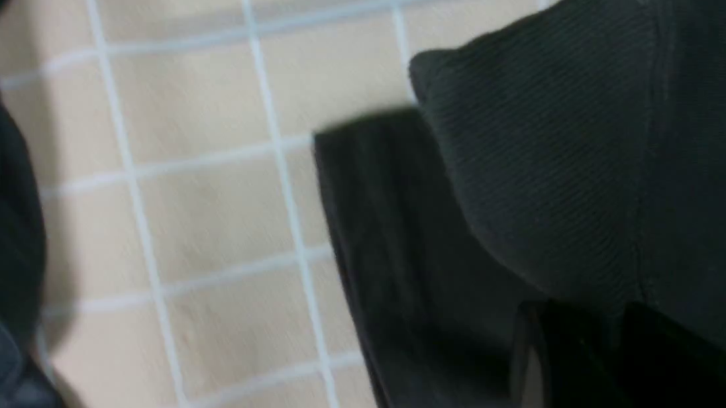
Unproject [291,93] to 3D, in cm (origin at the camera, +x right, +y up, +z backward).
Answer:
(-2.3, 3.5, -19.0)

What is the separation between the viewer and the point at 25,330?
175mm

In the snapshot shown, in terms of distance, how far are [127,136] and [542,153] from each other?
0.12m

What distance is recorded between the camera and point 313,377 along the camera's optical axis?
0.650 ft

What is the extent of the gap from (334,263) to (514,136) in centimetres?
8.9

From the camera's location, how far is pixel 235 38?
187mm

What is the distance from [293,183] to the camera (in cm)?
19.3

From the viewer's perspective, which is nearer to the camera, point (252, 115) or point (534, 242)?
point (534, 242)

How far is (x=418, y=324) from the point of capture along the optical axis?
196mm

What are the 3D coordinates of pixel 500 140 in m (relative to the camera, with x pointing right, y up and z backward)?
(0.028, 0.013, -0.123)

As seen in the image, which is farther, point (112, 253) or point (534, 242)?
point (112, 253)

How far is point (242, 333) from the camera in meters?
0.19

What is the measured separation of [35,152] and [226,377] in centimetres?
9.1

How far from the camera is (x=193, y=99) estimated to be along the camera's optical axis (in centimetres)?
18.5

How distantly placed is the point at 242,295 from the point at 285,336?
20mm

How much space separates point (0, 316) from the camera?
16.7 centimetres

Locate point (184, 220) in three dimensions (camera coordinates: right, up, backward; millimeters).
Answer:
(-56, -5, -185)

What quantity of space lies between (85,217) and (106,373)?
4.9 cm

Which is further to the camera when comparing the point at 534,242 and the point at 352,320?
the point at 352,320

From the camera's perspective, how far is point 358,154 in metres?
0.19

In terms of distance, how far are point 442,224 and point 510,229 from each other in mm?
71
